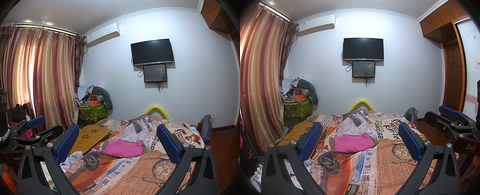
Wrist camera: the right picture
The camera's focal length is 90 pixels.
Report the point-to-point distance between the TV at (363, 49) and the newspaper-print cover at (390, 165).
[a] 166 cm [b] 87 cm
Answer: a
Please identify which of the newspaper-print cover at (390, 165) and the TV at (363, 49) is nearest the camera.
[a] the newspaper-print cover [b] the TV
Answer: a
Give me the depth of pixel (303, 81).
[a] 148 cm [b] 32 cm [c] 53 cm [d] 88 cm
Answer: a
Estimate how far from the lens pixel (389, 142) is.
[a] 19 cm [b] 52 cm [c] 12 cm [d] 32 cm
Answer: b
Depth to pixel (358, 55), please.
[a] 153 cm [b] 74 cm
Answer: a
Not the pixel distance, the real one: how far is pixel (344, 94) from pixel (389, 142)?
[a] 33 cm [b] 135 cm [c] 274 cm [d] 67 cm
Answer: b
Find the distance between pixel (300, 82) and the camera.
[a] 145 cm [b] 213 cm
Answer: a
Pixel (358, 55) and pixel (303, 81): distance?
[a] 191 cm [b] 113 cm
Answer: b
